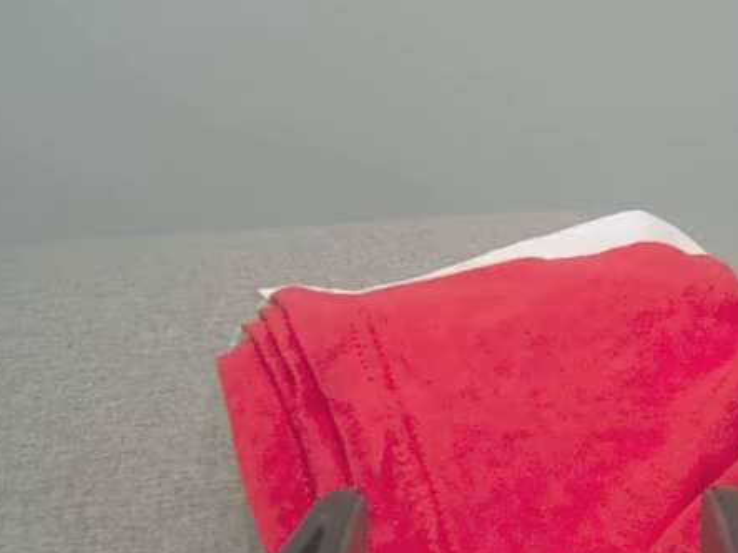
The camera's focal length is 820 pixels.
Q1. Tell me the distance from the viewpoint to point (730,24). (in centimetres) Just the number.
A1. 63.1

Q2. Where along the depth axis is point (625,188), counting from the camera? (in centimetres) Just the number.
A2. 68.6

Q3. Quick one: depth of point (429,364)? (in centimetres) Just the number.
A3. 17.8

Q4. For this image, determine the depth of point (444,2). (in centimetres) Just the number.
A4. 61.4

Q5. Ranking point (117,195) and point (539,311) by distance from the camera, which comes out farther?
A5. point (117,195)

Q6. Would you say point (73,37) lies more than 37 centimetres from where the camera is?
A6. Yes.

